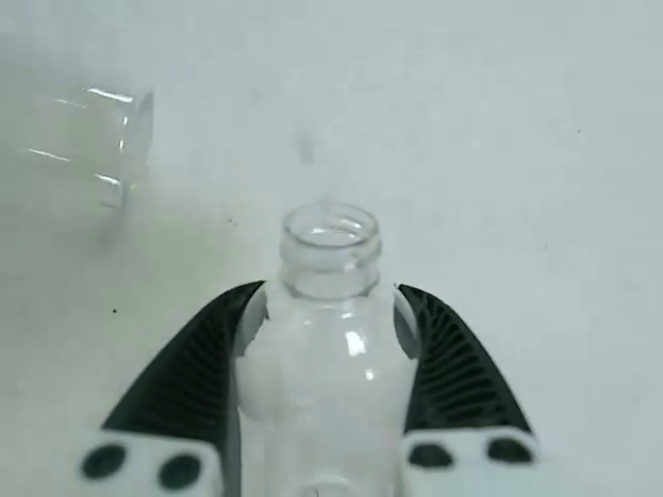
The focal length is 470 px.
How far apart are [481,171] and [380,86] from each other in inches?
2.27

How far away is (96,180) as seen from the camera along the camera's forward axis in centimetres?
17.2

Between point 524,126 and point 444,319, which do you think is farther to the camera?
point 524,126

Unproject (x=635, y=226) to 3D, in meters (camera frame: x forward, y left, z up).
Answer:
(0.223, -0.141, 0.011)

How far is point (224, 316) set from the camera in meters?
0.12

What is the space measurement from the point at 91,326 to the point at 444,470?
5.81 inches

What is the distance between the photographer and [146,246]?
0.578ft

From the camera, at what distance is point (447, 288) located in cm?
20.5

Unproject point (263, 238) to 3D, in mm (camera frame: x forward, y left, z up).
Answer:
(185, 30, 4)

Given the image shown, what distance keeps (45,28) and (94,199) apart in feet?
0.21

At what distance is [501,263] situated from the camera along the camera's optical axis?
0.693 ft

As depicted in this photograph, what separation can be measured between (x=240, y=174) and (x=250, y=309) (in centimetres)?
7.5

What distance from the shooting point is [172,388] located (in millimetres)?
92

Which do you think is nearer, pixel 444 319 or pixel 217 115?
pixel 444 319

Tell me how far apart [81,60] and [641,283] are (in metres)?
0.26

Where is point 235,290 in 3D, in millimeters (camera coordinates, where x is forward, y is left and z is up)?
(131, 29, -12)

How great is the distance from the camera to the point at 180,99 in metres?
0.18

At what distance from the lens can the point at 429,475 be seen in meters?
0.07

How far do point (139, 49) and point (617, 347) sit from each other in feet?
0.80

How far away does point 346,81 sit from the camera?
19.1 centimetres
